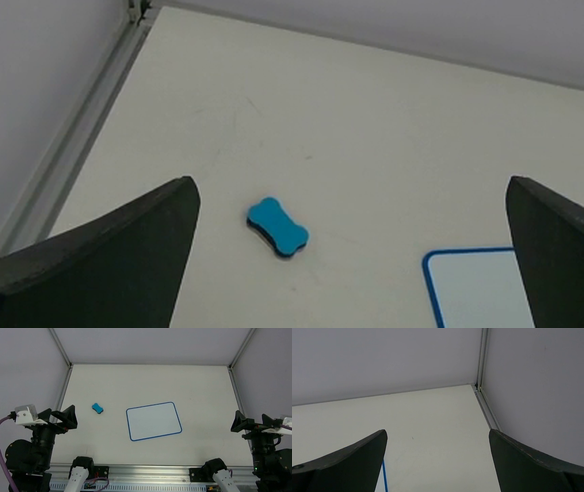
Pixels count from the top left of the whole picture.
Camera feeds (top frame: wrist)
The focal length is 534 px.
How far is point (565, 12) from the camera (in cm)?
84.3
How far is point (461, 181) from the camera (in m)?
0.721
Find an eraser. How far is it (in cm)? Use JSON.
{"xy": [278, 228], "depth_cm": 59.6}
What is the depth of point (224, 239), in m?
0.584
